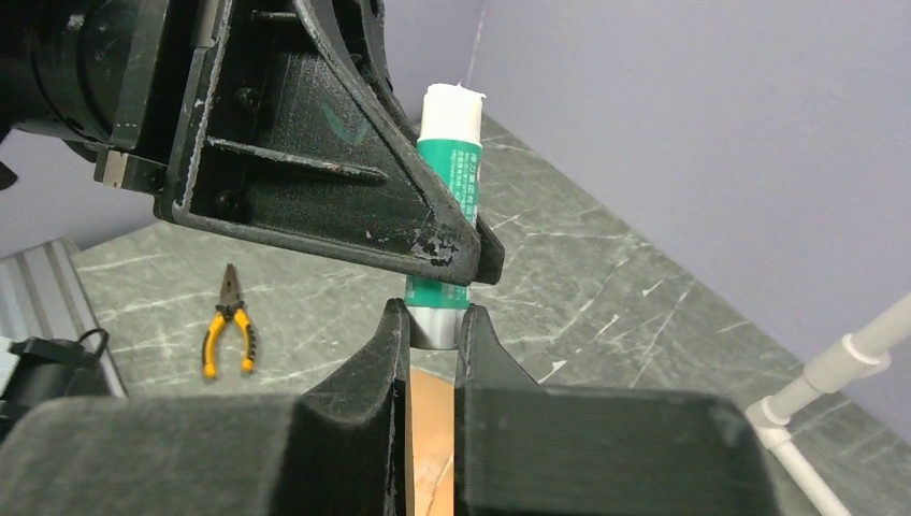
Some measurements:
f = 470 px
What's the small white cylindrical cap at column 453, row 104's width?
Approximately 1.7 cm.
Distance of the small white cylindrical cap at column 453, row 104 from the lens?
Approximately 13.4 cm.
